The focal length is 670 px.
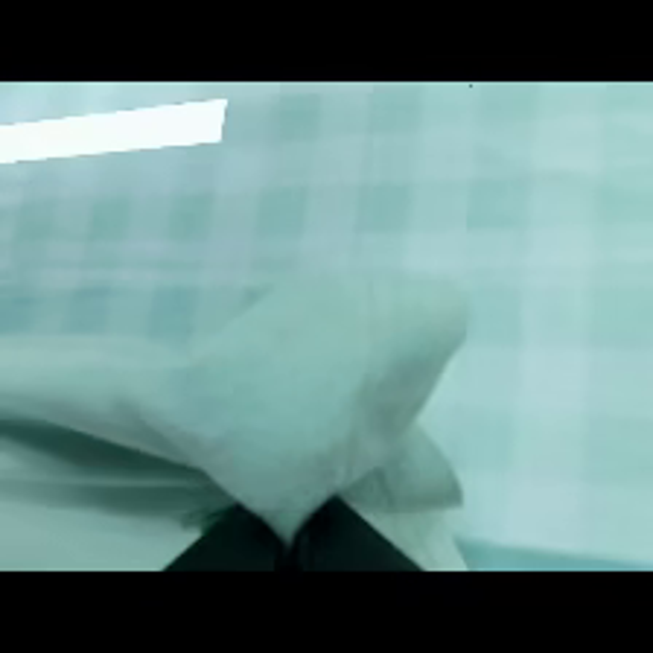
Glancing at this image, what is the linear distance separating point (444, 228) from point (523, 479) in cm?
17.6

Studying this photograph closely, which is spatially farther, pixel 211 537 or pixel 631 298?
pixel 631 298

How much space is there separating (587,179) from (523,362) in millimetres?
130

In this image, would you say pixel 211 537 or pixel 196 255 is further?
pixel 196 255

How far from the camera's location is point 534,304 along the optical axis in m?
0.427

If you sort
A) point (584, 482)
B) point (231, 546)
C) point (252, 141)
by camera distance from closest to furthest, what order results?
1. point (231, 546)
2. point (584, 482)
3. point (252, 141)

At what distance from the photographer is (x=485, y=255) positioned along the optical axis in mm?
446

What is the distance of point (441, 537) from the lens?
40.9cm

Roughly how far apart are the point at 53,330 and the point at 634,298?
16.97 inches

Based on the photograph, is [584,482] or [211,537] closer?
[211,537]

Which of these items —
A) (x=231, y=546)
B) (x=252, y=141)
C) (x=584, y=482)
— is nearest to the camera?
(x=231, y=546)

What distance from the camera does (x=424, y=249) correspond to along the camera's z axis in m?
0.462

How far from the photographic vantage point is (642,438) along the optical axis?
384mm

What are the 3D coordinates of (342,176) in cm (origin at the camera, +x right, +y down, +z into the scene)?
(4.4, -14.0, 49.9)

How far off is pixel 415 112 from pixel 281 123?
0.349 ft

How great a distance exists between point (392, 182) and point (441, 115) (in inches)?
2.35

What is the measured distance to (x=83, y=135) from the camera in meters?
0.599

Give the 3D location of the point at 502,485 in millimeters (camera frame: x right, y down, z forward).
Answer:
(133, 74, 404)

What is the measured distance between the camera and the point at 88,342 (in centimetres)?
54.0

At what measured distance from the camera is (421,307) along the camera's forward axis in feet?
1.479

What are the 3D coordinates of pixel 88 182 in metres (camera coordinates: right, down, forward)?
(-0.170, -0.158, 0.585)

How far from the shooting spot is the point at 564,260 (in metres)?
0.429

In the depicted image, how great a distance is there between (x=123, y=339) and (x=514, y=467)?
30.6 centimetres
